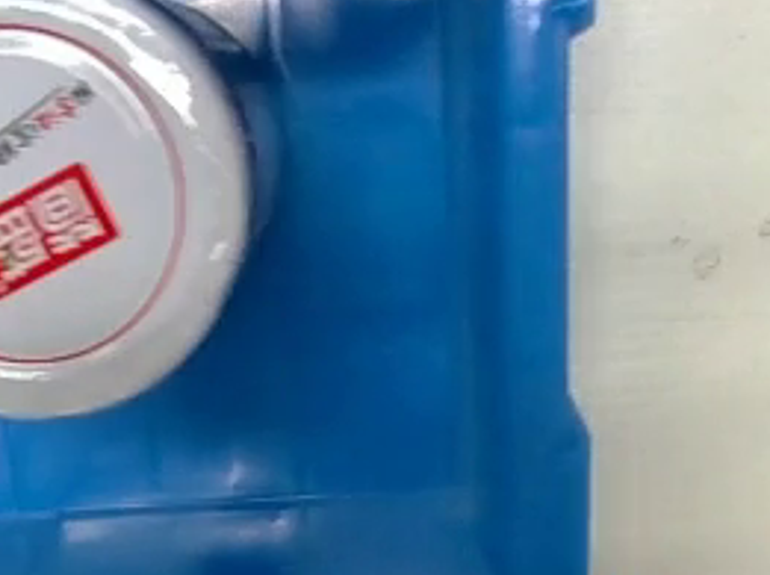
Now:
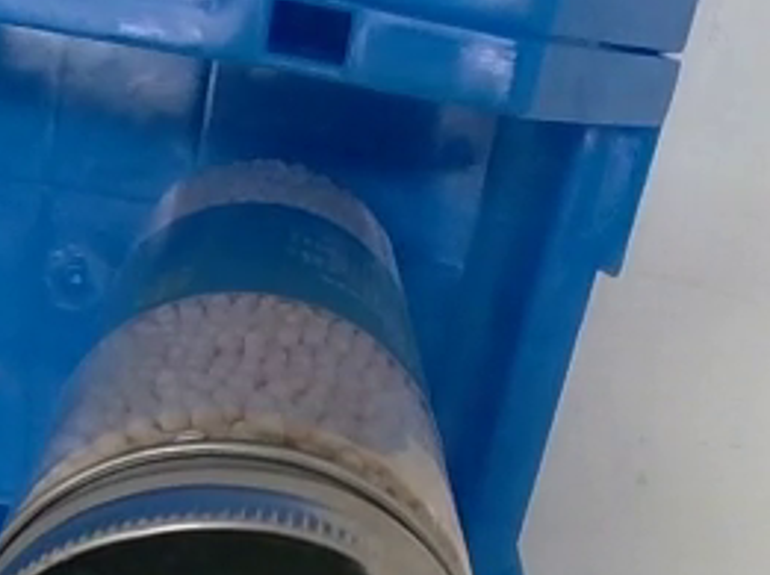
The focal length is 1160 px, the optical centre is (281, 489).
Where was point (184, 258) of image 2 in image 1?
out of view
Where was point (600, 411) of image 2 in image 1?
out of view
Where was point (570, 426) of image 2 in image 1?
out of view
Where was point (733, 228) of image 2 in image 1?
out of view
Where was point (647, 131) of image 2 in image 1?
out of view
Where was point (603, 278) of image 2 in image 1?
out of view
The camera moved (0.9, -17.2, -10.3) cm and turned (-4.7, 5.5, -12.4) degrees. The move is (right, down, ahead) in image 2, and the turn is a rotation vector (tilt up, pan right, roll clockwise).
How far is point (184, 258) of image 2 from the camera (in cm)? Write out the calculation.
Same point in image 1: out of view, so can't triangulate
Depth by eye: about 17.5 cm
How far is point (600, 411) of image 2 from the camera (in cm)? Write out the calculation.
Same point in image 1: out of view, so can't triangulate
Depth by eye: about 29.3 cm
